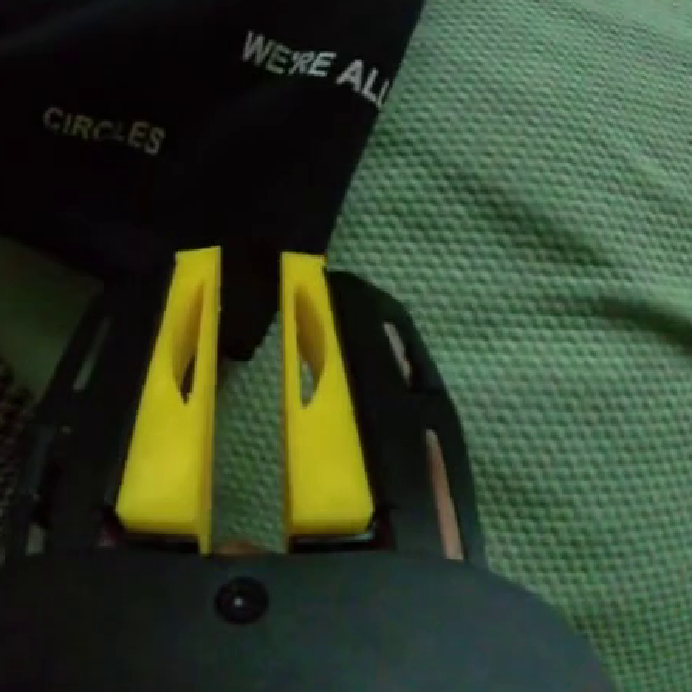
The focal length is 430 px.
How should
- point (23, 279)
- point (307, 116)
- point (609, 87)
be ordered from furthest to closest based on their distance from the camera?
point (23, 279), point (609, 87), point (307, 116)

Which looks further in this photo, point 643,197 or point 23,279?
point 23,279

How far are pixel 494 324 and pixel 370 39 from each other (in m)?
0.173

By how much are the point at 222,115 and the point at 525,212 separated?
178 mm

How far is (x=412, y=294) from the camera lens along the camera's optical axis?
24.4 centimetres

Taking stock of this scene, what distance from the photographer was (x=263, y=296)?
225 millimetres

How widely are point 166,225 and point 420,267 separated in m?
0.143

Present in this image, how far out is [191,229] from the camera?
21.1 cm

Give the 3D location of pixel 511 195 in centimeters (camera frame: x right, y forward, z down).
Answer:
(9.9, 23.7, -8.3)

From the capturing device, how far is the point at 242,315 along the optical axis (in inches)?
8.94

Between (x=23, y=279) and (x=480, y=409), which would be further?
(x=23, y=279)

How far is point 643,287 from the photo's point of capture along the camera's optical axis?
227 millimetres

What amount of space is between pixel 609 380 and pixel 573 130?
0.489 feet

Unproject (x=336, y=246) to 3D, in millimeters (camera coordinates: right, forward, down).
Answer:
(-5, 251, -58)

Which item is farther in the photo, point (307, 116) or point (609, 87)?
point (609, 87)

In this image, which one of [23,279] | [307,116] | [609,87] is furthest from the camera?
[23,279]

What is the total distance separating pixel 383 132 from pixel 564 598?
0.967 ft

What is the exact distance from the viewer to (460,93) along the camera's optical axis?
0.243m

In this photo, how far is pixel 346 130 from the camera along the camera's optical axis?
0.723ft

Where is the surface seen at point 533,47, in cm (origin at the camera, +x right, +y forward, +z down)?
(13.9, 24.2, -19.4)

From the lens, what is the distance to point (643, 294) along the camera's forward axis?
0.227 meters

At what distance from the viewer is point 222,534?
25.8 centimetres

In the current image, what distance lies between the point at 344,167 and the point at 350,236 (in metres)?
0.040
